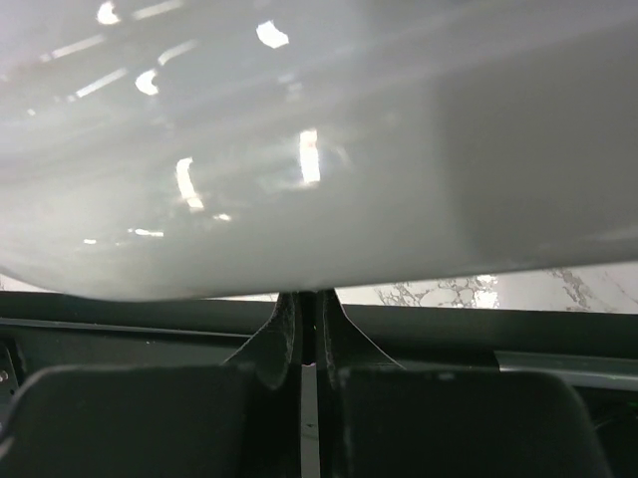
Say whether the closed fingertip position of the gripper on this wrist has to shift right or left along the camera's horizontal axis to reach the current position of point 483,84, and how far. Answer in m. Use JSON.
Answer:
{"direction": "right", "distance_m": 0.029}

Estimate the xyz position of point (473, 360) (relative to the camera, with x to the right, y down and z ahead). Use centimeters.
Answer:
(10.5, 8.2, 26.1)

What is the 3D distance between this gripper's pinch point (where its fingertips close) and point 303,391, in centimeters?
7.6

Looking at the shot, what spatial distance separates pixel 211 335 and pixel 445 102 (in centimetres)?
29.1

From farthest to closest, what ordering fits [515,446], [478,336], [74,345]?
[74,345] → [478,336] → [515,446]

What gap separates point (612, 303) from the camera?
22.5cm

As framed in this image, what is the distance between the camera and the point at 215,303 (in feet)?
1.001

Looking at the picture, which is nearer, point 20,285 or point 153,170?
point 153,170

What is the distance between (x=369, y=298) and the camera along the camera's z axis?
0.877 feet

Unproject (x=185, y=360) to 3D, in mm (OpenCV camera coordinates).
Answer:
(-110, 102, 326)

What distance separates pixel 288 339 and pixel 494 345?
210 mm

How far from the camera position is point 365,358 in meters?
0.080

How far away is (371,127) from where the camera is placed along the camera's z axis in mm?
67

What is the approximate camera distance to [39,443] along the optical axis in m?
0.031

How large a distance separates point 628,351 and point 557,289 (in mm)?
56

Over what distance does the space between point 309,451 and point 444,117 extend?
0.085 meters

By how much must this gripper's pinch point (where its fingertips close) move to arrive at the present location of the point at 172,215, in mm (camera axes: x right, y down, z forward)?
(-26, -25, -74)

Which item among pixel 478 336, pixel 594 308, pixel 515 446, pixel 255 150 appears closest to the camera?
pixel 515 446

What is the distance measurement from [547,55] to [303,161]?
0.043m

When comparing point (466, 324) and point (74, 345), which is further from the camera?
point (74, 345)

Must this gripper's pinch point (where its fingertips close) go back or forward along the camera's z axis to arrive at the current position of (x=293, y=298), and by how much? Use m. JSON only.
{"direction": "back", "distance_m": 0.023}

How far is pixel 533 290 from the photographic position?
236 millimetres

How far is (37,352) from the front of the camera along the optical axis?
37.8cm

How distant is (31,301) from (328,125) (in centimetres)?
41.0

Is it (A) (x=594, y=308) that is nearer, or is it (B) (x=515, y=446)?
(B) (x=515, y=446)

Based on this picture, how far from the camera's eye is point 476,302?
0.247 meters

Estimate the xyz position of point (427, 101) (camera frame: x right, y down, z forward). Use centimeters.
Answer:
(1.9, -2.3, 6.6)
